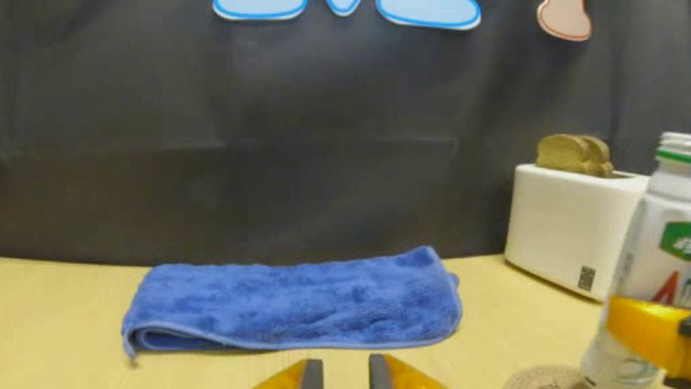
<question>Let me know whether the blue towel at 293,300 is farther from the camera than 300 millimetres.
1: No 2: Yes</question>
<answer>2</answer>
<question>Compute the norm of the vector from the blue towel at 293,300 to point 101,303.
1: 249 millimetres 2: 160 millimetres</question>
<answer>1</answer>
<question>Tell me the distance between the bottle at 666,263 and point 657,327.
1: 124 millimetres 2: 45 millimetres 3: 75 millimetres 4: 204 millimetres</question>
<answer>2</answer>
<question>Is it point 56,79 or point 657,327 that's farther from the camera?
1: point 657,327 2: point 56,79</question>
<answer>2</answer>
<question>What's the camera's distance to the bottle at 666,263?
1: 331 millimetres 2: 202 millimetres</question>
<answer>2</answer>
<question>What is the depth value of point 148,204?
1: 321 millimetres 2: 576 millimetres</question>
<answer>2</answer>
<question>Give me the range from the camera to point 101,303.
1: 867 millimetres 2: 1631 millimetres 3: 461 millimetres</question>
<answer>3</answer>
